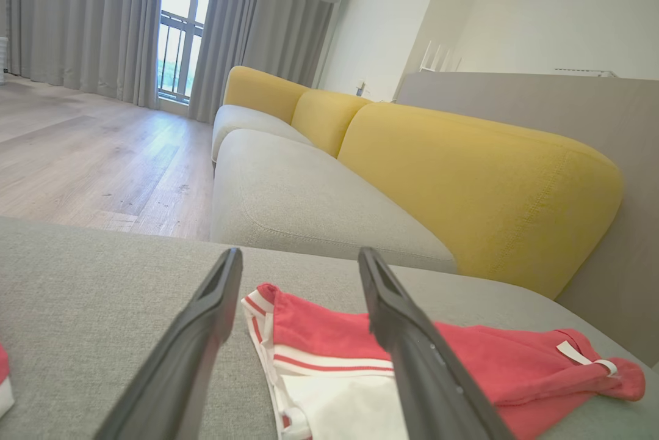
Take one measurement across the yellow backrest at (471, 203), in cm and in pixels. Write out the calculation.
Physical size: about 40.9 cm
Opposite edges: (456, 262), (494, 122)
Size in pixels = sqrt((494 - 456)^2 + (262 - 122)^2) = 145 px
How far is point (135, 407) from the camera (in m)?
0.056
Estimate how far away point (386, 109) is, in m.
1.341
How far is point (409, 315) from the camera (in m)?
0.075
